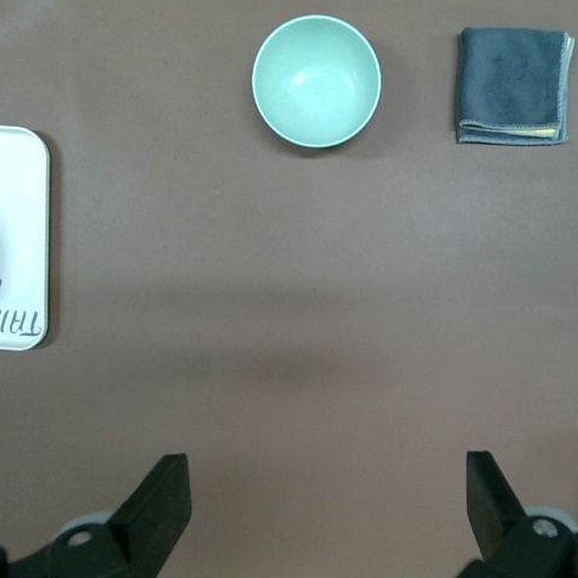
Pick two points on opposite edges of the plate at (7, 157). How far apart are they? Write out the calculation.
Physical size ~ 26.9 cm
Opposite edges: (8, 127), (8, 349)
Apparent size = 349 - 127 = 222 px
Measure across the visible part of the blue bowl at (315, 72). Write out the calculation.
Physical size ~ 13.9 cm
Opposite edges: (252, 81), (380, 81)
Apparent size = 380 - 252 = 128 px
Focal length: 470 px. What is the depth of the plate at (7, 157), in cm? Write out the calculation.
Distance = focal length * physical size / apparent size = 470 * 26.9 / 222 = 57.0 cm
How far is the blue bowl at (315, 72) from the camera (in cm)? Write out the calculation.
Distance = focal length * physical size / apparent size = 470 * 13.9 / 128 = 51.0 cm
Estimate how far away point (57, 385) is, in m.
0.584
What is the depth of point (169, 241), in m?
0.564
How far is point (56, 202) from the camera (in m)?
0.564
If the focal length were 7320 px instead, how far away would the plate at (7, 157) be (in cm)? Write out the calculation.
Distance = focal length * physical size / apparent size = 7320 * 26.9 / 222 = 887.0 cm
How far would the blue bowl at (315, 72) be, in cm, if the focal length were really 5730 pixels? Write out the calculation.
Distance = focal length * physical size / apparent size = 5730 * 13.9 / 128 = 622.2 cm
